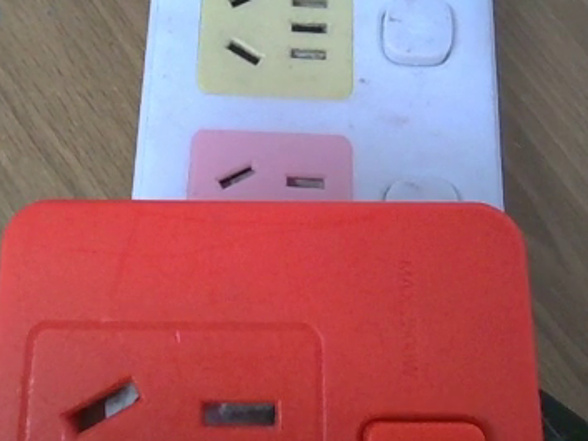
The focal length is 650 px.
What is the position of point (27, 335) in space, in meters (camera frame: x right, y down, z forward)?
(-0.029, 0.013, 0.070)

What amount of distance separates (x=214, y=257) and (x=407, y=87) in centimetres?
8.2

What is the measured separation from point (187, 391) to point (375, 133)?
3.23 inches

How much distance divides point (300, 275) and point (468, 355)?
0.066 feet

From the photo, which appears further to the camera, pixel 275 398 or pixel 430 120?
pixel 430 120

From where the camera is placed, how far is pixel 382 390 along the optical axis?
7.1cm

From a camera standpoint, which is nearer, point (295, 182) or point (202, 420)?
point (202, 420)

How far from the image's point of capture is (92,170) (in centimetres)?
16.3

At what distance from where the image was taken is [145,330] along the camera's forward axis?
7.1cm

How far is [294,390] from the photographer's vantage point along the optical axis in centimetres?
7.0

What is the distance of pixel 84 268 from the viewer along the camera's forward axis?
72mm

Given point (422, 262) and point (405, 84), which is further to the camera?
point (405, 84)

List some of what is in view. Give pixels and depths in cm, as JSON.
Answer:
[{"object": "red square plastic plug", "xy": [252, 400], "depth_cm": 7.0}]

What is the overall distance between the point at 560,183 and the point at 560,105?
0.022m

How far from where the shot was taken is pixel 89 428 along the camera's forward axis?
69 millimetres

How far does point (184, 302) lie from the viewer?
2.82 inches

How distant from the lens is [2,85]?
0.165 m

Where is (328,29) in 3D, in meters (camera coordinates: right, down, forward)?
(0.008, -0.042, 0.142)
